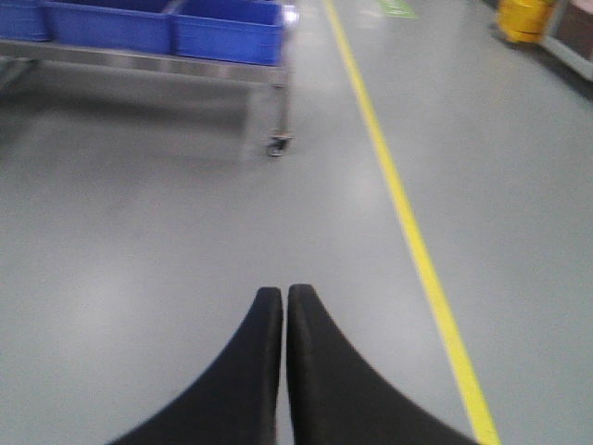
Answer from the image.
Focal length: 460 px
- Does point (532, 204) appear closer to the camera than point (94, 343) in this picture?
- no
- Find the distance between point (213, 21) and the camera.
- Seen from the camera, point (213, 21) lies at a depth of 1.7 metres.
- How far off is point (207, 45) from whoever took this picture?
- The depth of point (207, 45) is 1.8 metres.
- Give the depth of point (323, 284) relative to the camera.
- The estimated depth of point (323, 284) from the camera is 1.5 metres.
- please estimate depth for point (440, 138)
- The estimated depth of point (440, 138) from the camera is 2.3 metres.
- So how far is point (246, 24) from point (440, 138)?
- Point (246, 24) and point (440, 138) sit about 1.1 metres from each other.
